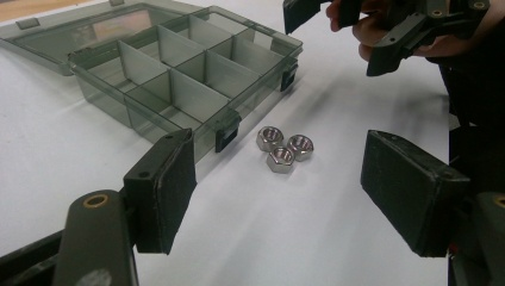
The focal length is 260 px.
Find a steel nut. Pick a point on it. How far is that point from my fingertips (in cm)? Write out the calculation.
Where the fingertips would meet: at (275, 147), depth ≈ 11.2 cm
Steel nut: at (281, 156), depth ≈ 21.2 cm
Ahead = object depth - fingertip depth = 21.2 - 11.2 = 10.0 cm
Right of the fingertips ≈ 1.4 cm
Down from the fingertips ≈ 0.9 cm
Total distance = √(ahead² + right² + down²) = √(10.0² + 1.4² + 0.9²) = 10.1 cm
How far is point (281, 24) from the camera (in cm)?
42.3
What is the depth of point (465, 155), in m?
0.286
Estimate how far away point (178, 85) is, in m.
0.225
